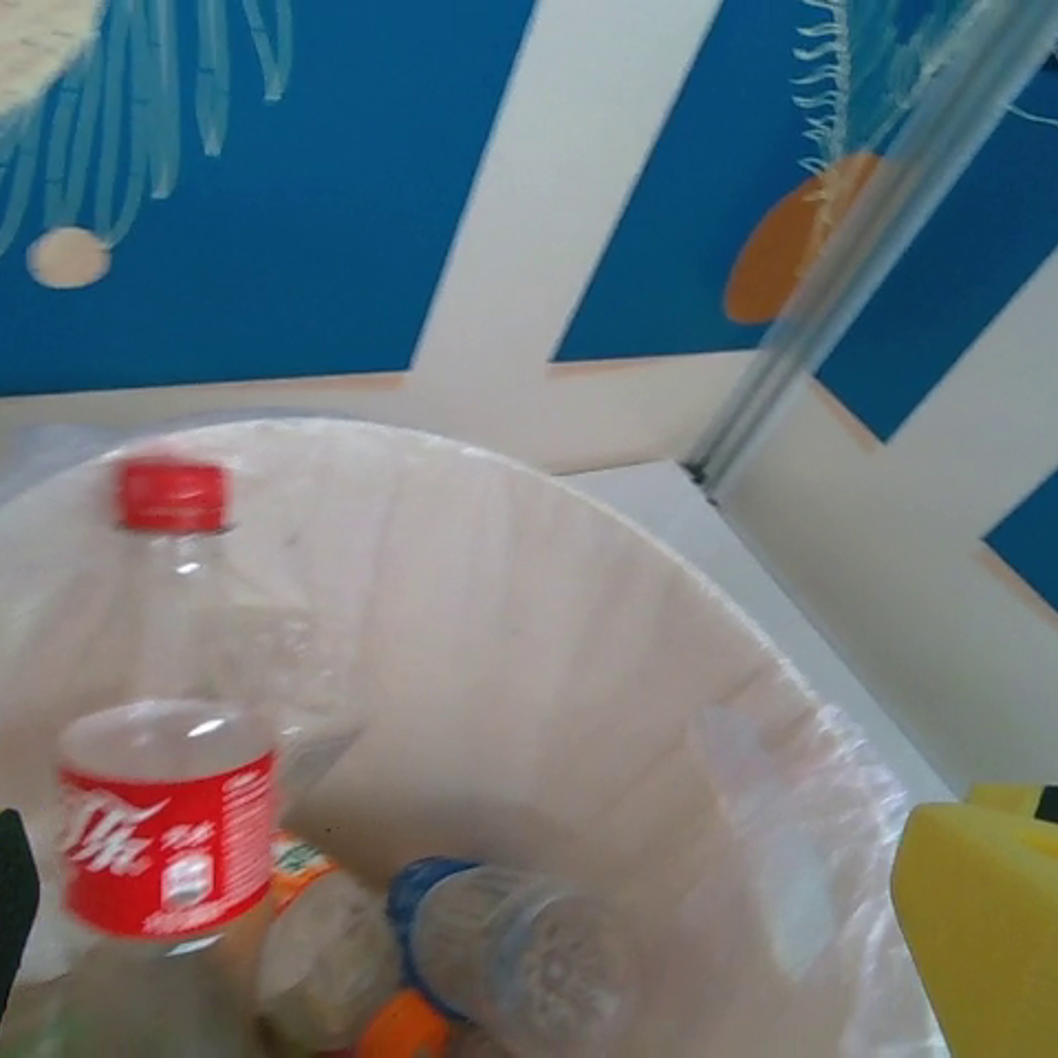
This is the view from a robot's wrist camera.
Tapping the red cap located at <168, 494> on its right edge sends it which way, toward the centre or away from the centre of the image?
=> away from the centre
Suppose the red cap located at <168, 494> gets nudged to the left in the picture; would it end up more centred?
=> no
